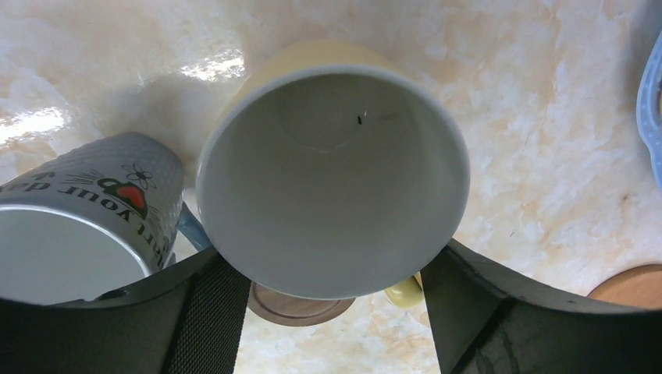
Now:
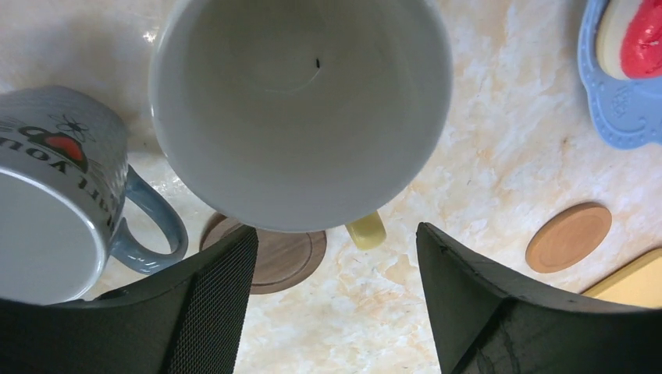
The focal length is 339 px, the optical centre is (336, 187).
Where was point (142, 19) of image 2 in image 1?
[207, 81]
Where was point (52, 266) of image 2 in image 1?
hidden
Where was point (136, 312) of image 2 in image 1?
on the gripper
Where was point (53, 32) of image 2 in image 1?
[135, 89]
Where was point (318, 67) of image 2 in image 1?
[359, 124]
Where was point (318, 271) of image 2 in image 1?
[350, 309]
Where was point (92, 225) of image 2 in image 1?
[145, 266]
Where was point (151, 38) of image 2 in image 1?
[213, 96]
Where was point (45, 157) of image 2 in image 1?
[114, 207]
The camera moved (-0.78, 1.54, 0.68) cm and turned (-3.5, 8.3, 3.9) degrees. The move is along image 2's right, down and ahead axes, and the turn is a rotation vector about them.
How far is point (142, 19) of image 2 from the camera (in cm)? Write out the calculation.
Match in image 1: (207, 81)
Lens distortion: small
Without the rotation = (207, 81) rotated by (3.5, -8.3, -3.9) degrees = (135, 61)
Parallax in y = 61 - 19 = 42 px
Pixels from centre = 61 - 187 = -126 px
Depth = (focal length × move down - pixels from centre × move ahead) / parallax = (339 × 1.54 - (-126) × 0.68) / 42 = (522.06 - (-85.68)) / 42 = 607.74 / 42 = 14.5 cm
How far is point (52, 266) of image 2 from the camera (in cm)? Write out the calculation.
Match in image 1: hidden, so can't triangulate
Depth ≈ 11.3 cm
